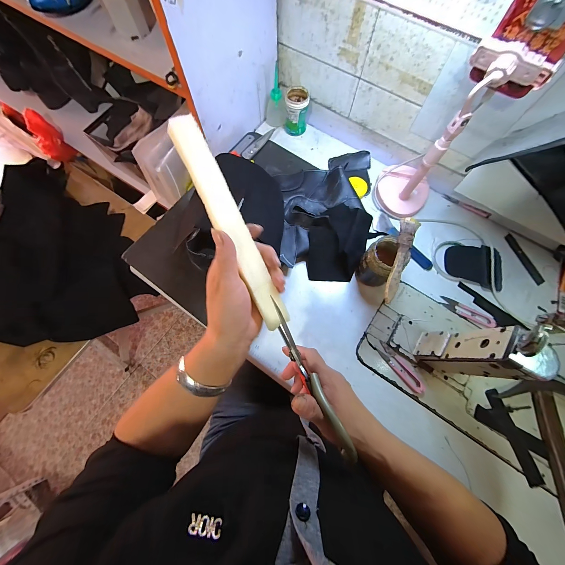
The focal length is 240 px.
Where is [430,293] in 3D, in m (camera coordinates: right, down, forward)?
(0.284, 0.020, 0.457)

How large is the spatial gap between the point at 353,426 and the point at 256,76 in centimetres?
64.2

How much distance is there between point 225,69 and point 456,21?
1.189 ft

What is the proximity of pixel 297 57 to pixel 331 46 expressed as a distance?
0.090 m

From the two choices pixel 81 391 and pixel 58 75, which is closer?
pixel 58 75

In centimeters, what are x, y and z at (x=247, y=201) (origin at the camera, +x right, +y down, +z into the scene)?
(-6.3, -14.7, 43.5)

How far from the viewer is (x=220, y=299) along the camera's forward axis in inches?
8.77

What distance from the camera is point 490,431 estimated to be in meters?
0.380

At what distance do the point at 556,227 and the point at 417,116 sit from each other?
32.6 cm

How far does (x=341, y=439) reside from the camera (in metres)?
0.227

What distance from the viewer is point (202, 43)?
1.213 feet

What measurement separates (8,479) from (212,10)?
1.770 metres

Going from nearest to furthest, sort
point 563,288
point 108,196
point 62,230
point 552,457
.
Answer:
point 552,457 < point 563,288 < point 62,230 < point 108,196

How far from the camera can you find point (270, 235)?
0.441 m

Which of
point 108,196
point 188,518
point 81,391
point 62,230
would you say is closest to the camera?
point 188,518

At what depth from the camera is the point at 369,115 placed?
1.679ft

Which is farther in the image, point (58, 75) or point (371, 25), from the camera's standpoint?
point (58, 75)

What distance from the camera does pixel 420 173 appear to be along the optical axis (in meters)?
0.436

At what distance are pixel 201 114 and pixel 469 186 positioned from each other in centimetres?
54.6

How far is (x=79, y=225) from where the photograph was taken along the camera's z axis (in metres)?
0.733

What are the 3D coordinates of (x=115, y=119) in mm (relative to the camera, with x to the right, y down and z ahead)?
(-456, -445, 652)

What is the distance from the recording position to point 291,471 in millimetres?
226

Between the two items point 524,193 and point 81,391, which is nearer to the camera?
point 524,193
